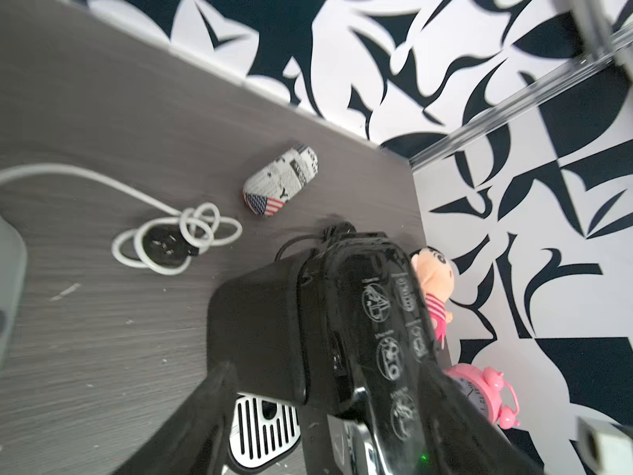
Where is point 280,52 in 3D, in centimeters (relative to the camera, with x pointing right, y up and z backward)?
(-6.2, 30.4, -45.8)

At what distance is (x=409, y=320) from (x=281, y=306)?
0.095m

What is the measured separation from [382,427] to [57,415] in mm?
286

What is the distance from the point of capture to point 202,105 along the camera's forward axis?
0.413m

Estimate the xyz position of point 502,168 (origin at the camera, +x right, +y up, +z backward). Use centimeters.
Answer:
(44.9, 15.6, -62.8)

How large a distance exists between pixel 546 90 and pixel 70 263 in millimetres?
863

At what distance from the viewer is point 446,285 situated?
1.765 ft

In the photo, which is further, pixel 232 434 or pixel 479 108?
pixel 479 108

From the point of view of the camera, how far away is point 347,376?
0.525 ft

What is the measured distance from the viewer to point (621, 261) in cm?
46.4

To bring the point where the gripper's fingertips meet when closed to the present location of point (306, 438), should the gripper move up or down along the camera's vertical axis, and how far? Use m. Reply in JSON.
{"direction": "down", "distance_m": 0.081}

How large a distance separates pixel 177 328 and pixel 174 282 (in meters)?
0.050

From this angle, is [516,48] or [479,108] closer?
[516,48]

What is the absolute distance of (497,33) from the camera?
461mm

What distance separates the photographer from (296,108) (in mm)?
580

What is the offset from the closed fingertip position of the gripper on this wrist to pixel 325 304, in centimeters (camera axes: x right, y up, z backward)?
(0.4, 0.7, -7.8)

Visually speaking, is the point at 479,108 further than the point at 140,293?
Yes

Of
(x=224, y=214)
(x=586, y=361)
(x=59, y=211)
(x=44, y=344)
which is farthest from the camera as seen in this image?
(x=586, y=361)

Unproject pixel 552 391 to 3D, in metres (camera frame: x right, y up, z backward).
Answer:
(0.466, -0.284, -0.525)

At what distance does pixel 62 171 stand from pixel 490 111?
81.8cm

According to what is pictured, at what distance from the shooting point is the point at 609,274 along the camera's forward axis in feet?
1.553

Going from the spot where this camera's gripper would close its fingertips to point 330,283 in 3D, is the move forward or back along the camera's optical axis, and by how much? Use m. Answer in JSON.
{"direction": "forward", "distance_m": 0.081}

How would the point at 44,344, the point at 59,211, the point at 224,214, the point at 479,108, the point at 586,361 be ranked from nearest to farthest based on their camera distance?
the point at 44,344
the point at 59,211
the point at 224,214
the point at 586,361
the point at 479,108

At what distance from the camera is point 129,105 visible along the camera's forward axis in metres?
0.350

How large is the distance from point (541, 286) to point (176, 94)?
0.759 m

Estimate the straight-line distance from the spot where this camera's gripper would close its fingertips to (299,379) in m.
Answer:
0.095

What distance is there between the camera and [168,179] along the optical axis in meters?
0.354
